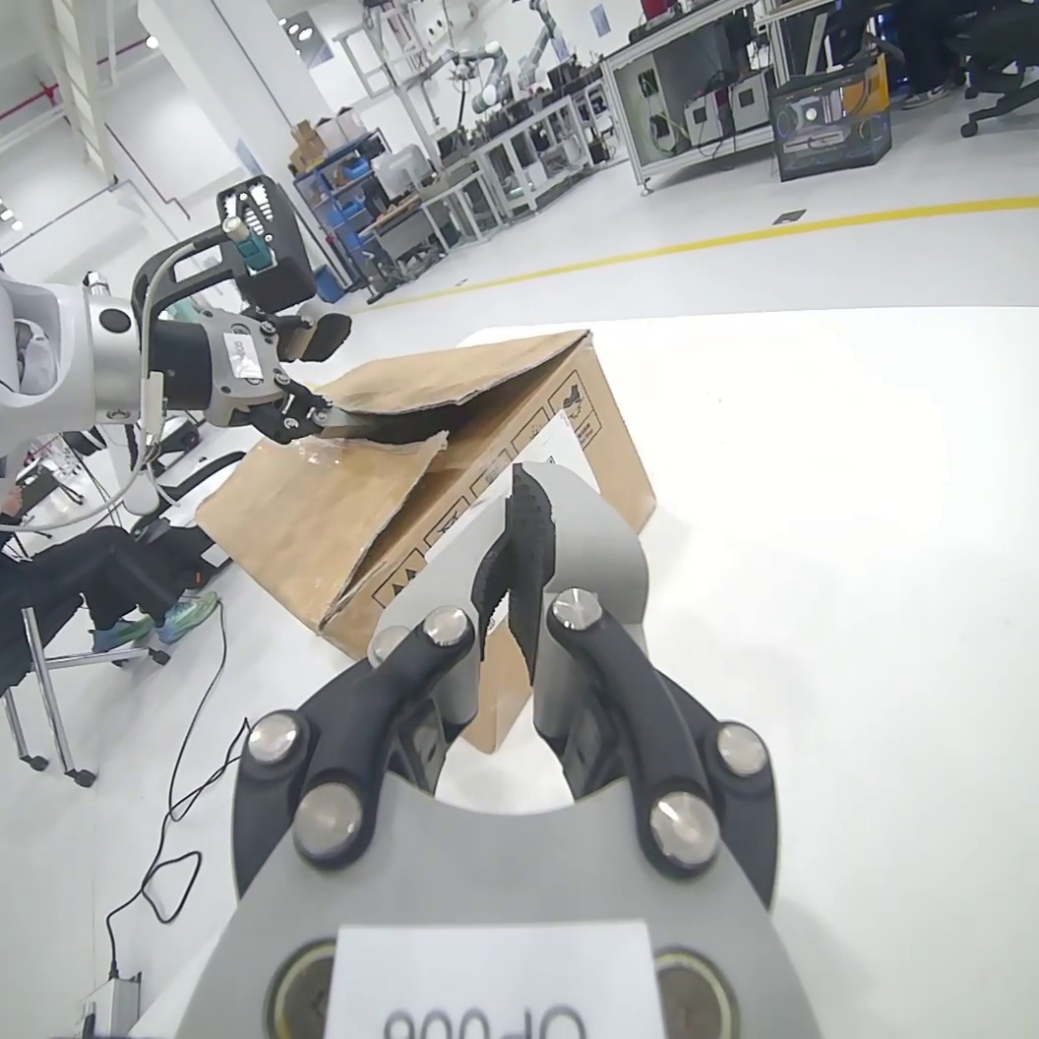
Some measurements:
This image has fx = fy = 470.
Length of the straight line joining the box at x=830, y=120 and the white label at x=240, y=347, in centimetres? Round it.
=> 305 centimetres
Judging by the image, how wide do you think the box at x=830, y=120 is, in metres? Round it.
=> 0.52 metres
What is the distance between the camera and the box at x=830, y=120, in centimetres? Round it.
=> 208 centimetres
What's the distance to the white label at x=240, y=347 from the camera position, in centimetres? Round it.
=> 32 centimetres
